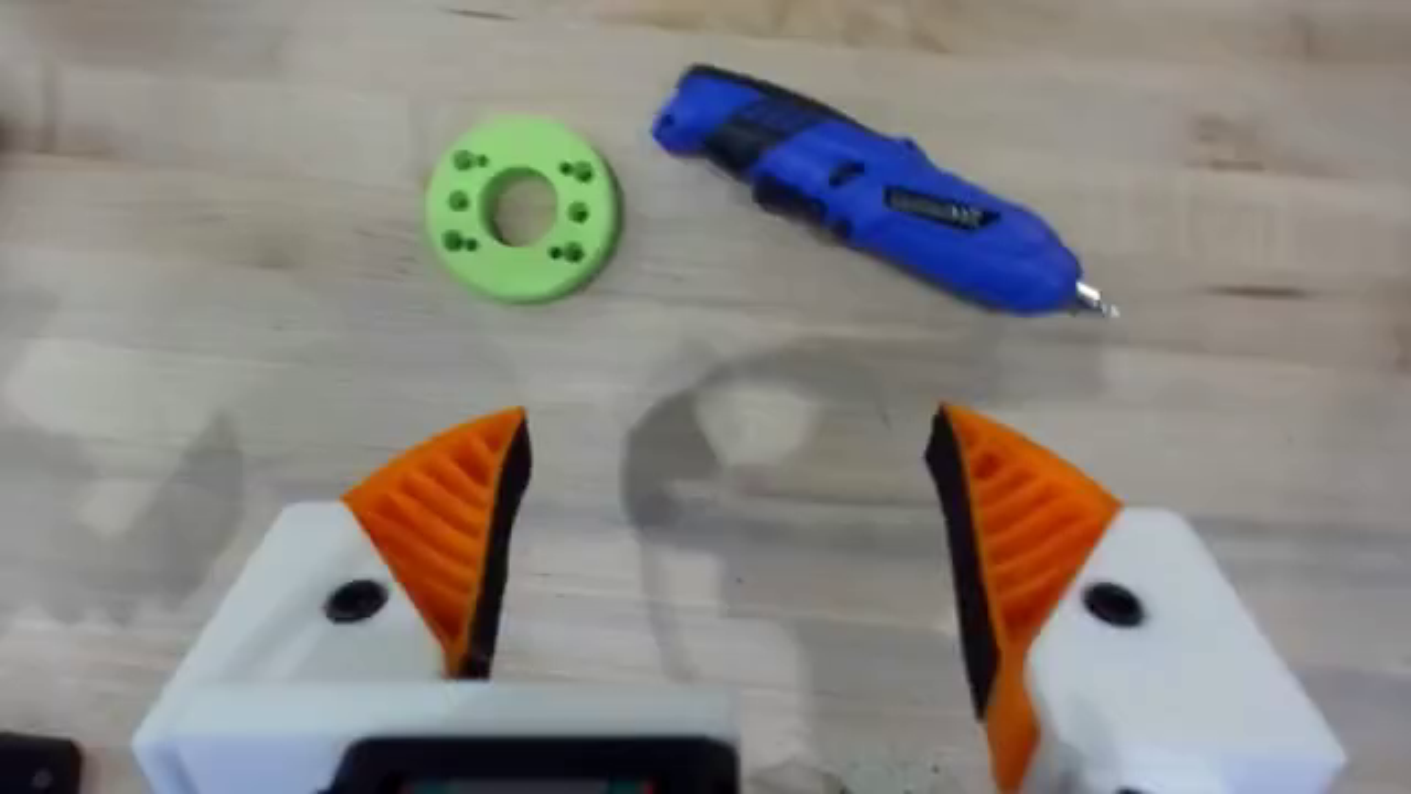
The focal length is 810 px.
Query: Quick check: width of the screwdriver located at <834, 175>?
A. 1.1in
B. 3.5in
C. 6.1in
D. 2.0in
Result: D
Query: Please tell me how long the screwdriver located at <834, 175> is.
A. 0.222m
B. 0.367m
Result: A
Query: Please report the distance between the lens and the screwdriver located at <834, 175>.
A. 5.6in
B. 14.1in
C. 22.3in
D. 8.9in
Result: B
